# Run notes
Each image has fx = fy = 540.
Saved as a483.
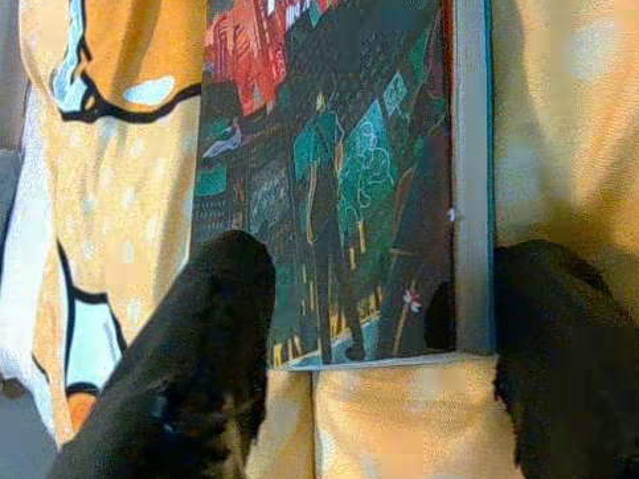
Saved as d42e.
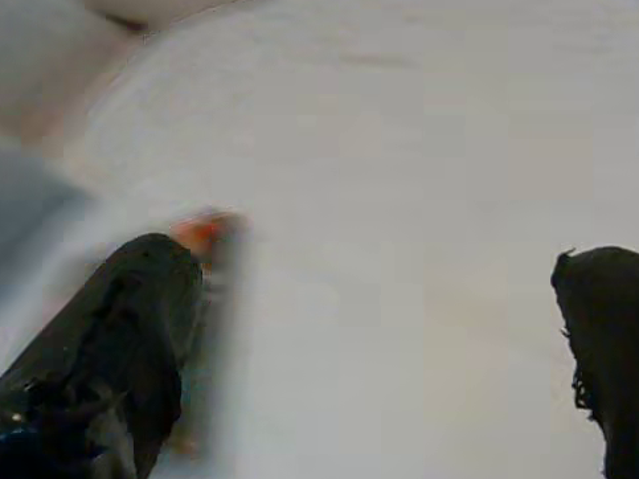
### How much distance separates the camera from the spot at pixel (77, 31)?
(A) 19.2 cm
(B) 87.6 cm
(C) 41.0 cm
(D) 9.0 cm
B

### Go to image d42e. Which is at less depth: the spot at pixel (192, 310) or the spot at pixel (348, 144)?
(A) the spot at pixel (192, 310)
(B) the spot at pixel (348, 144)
A

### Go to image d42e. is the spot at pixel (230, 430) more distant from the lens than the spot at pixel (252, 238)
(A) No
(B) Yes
A

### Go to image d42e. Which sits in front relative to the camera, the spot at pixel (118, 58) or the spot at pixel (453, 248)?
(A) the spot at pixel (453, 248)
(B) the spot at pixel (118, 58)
A

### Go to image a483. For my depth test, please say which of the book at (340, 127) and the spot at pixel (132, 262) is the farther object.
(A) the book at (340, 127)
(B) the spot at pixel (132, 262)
B

